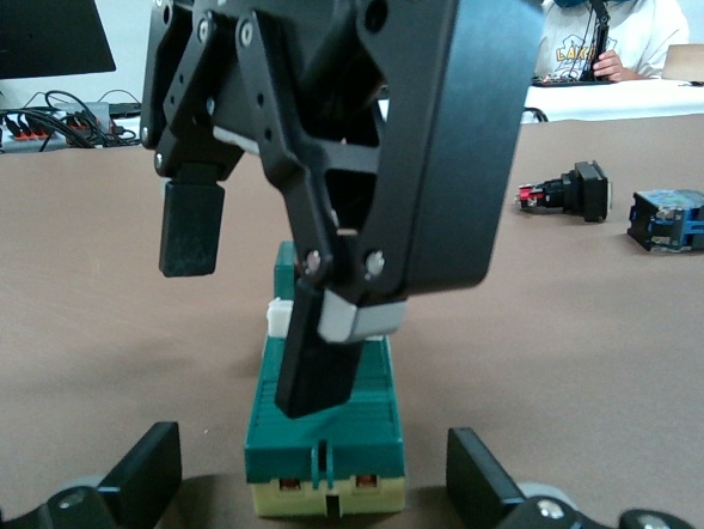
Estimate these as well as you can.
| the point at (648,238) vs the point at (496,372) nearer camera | The point at (496,372). |
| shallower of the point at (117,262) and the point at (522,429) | The point at (522,429). |
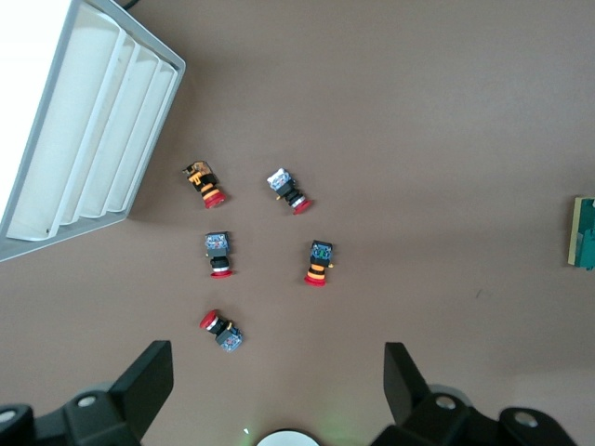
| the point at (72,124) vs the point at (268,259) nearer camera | The point at (72,124). |
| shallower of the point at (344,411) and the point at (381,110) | The point at (381,110). |
